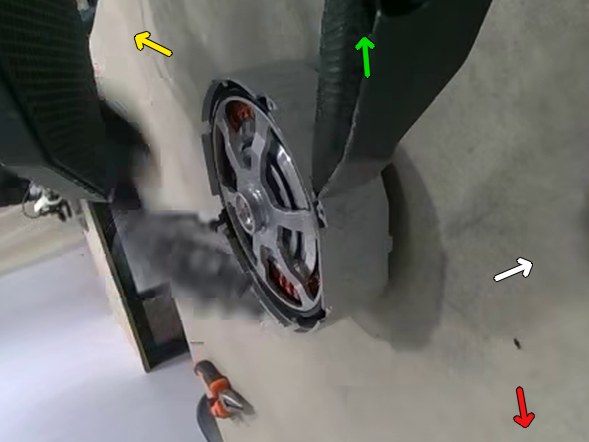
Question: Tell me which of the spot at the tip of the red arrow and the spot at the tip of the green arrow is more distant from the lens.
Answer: The spot at the tip of the red arrow

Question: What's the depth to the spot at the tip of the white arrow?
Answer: Approximately 12.0 centimeters

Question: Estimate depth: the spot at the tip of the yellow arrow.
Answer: Approximately 37.6 centimeters

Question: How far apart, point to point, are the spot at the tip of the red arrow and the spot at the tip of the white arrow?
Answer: Approximately 4.6 centimeters

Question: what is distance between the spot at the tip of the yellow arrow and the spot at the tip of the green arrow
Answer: Approximately 35.0 centimeters

